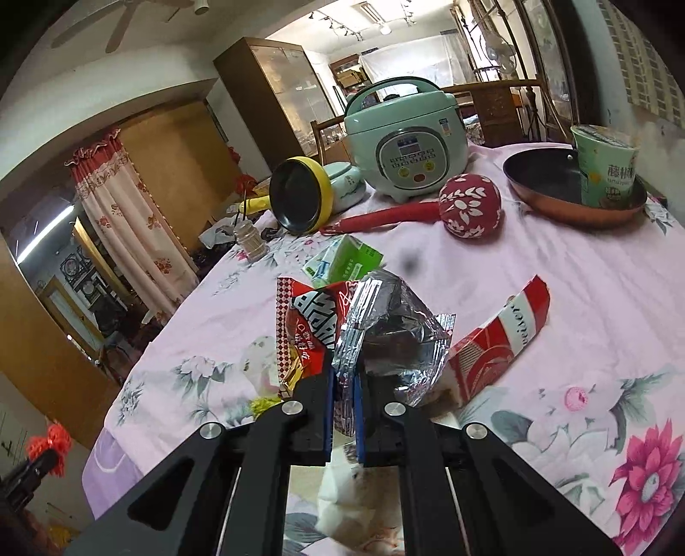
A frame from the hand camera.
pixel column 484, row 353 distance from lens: 6 inches
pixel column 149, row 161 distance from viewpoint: 55 inches
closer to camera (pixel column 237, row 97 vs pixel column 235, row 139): Pixel column 237, row 97
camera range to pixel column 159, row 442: 9 inches
